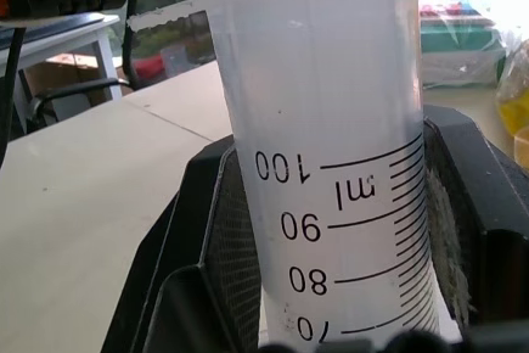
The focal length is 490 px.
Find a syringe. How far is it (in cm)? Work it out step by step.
Position in the image: (321, 191)
Endpoints: (241, 172), (423, 154)
Size in pixels = √((423 − 241)² + (172 − 154)²) = 183 px
Physical size ≈ 3.0 cm
Depth = focal length × physical size / size in pixels = 490 × 3.0 / 183 = 8.0 cm
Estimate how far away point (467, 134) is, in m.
0.080
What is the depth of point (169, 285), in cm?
6.1
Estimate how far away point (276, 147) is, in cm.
7.6
